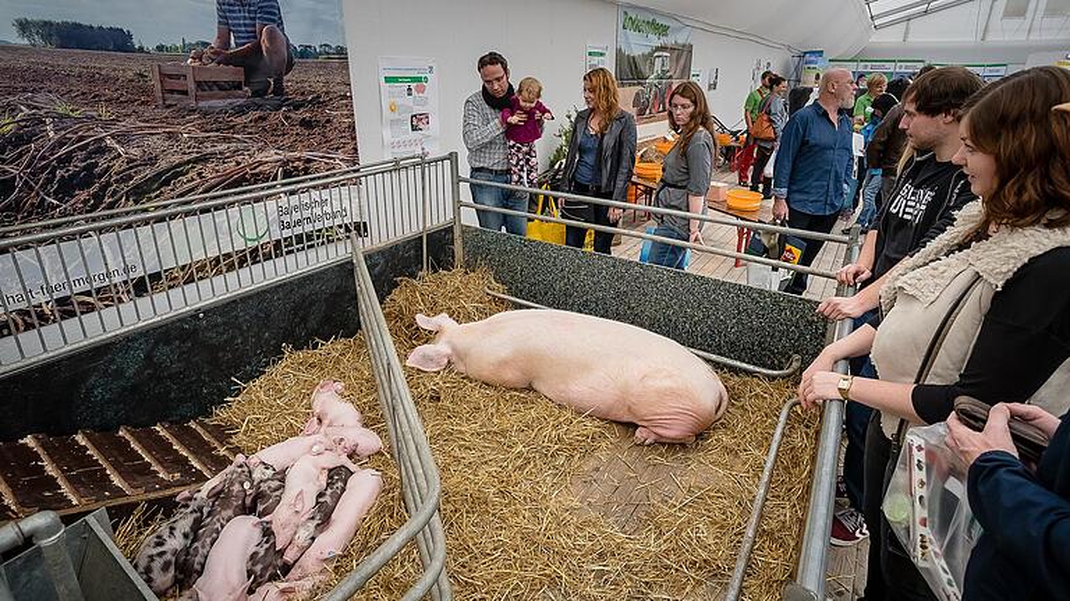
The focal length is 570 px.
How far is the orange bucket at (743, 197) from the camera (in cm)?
516.8
